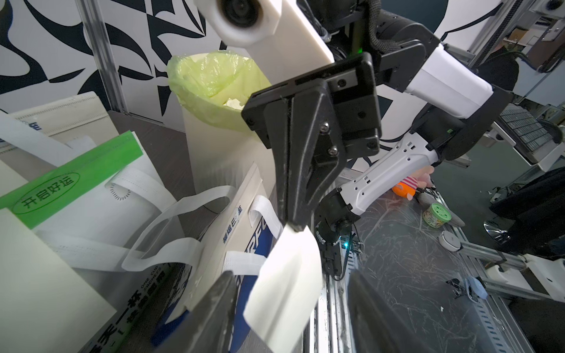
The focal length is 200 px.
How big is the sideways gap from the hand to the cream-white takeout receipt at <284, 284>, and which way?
Left 0.2 centimetres
